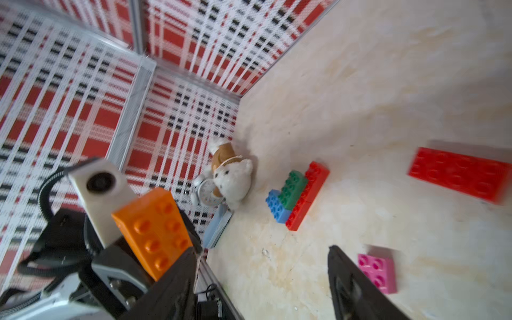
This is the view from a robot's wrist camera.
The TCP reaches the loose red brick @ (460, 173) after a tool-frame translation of seven inches right, zero inches up and three inches forward.
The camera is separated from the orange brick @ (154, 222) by five inches.
